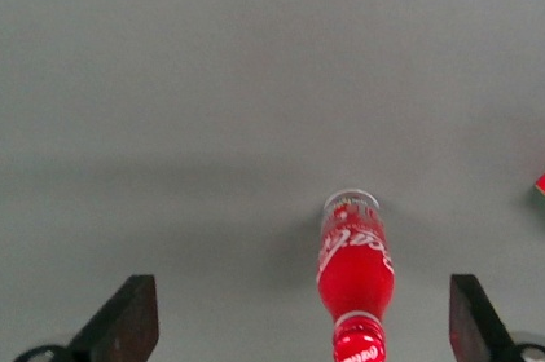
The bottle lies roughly 0.167 m from the fingertips.
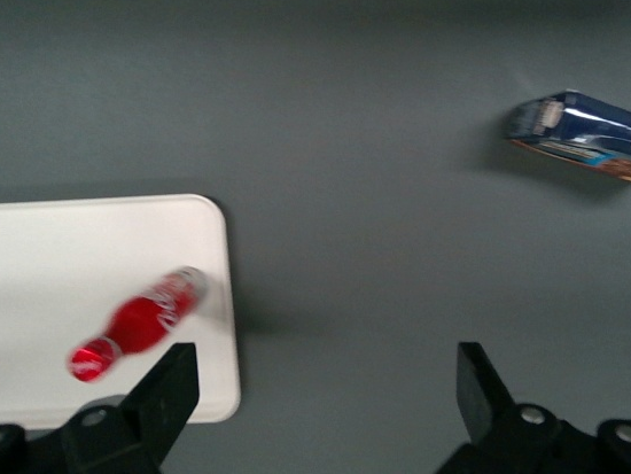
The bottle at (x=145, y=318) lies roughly 0.286 m from the fingertips.
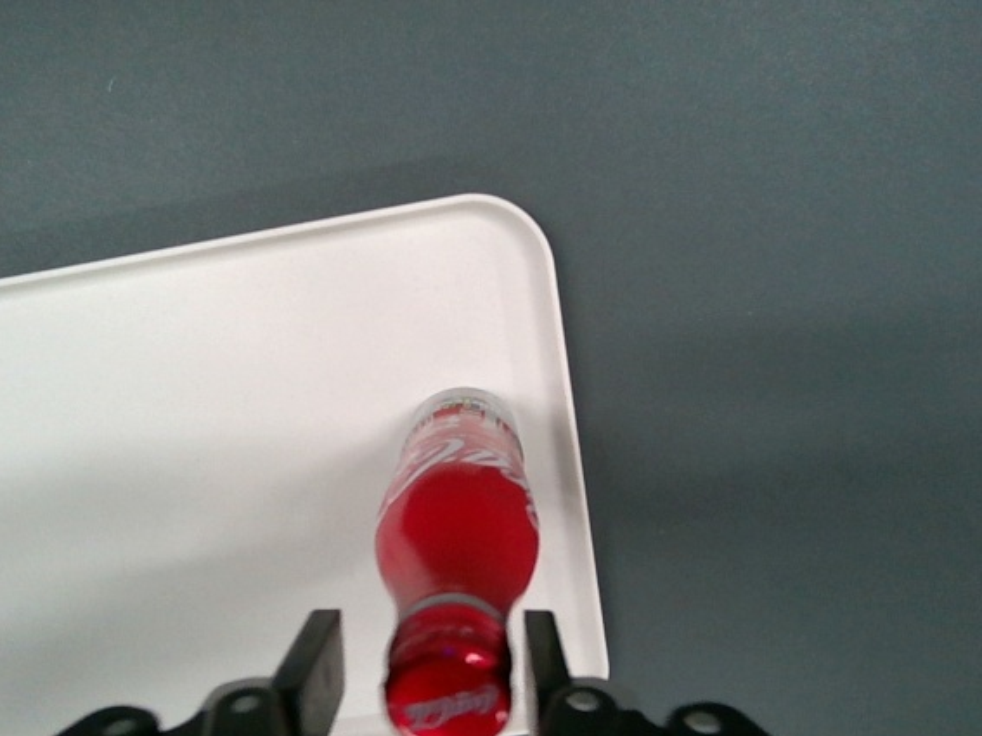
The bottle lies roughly 0.036 m from the fingertips.
